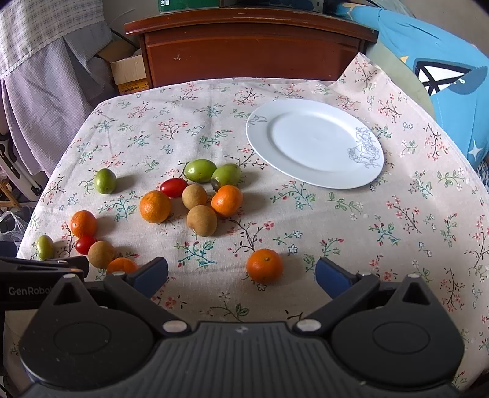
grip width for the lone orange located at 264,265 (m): 0.03
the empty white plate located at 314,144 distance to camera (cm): 30
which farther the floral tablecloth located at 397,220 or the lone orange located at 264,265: floral tablecloth
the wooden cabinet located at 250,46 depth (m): 0.36
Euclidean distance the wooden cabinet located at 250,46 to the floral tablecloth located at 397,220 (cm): 38
